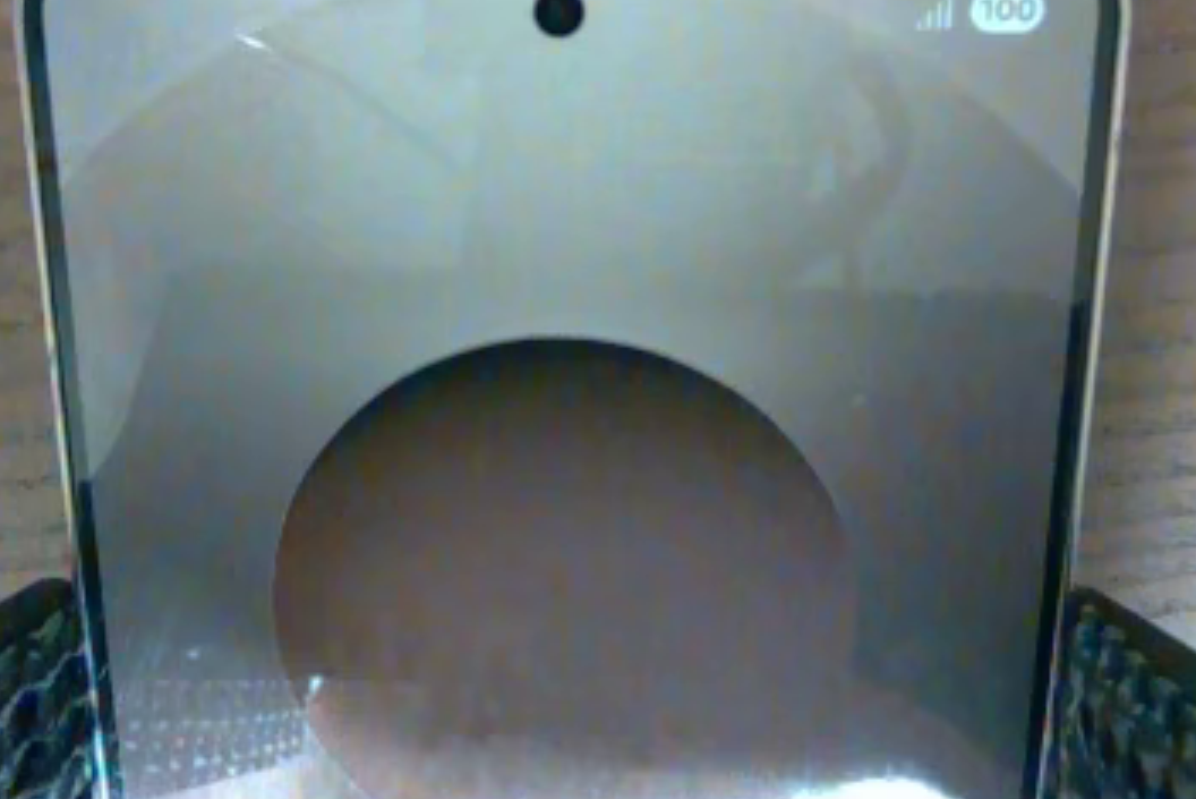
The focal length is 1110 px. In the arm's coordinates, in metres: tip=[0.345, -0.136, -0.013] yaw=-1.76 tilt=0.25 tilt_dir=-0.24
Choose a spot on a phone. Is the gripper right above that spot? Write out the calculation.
Phone: at (572, 236)
Spot straight below the gripper: (558, 651)
Error right in the image ≈ 0.001 m
Error up in the image ≈ 0.038 m
Image right, in the arm's axes = (cos(yaw), sin(yaw)) = (cos(-1.76), sin(-1.76)) = (-0.188, -0.982)
Image up, in the arm's axes = (-sin(yaw), cos(yaw)) = (0.982, -0.188)
Move = error right × image right + error up × image up = 0.001 × (-0.188, -0.982) + 0.038 × (0.982, -0.188) = (0.037, -0.008) m
Target = tip + move = (0.345, -0.136) + (0.037, -0.008) = (0.382, -0.144) m
Distance to move = √(0.037² + (-0.008)²) = 0.038 m
Lined up (within 0.02 m)? 0.038 ≥ 0.02, so no
